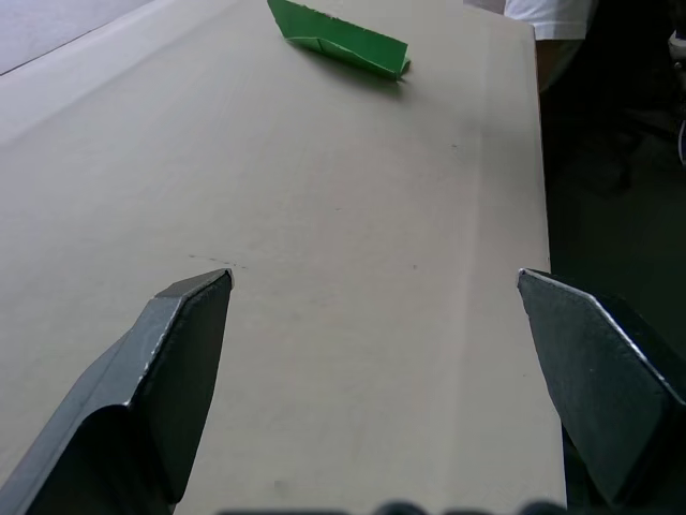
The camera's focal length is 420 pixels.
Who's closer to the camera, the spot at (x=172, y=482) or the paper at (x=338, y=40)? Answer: The spot at (x=172, y=482)
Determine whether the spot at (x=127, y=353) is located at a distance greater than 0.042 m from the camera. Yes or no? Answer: Yes
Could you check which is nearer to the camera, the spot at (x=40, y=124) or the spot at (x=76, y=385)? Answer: The spot at (x=76, y=385)
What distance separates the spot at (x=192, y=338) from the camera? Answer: 0.075 m
